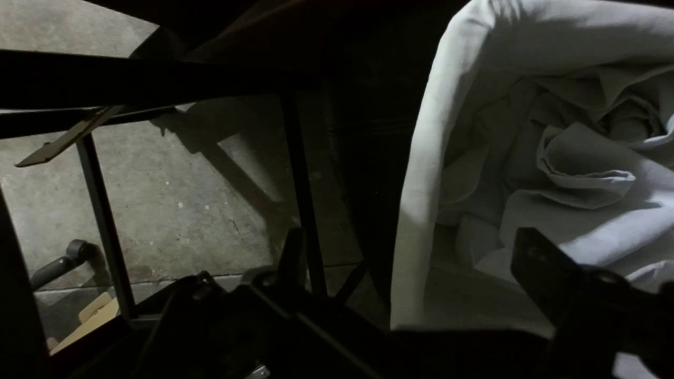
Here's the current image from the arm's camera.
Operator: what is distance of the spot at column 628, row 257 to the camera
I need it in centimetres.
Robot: roughly 30.6 centimetres
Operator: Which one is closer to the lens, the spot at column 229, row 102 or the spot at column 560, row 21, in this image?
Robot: the spot at column 560, row 21
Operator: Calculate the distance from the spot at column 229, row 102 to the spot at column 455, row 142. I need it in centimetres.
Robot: roughly 68.2 centimetres
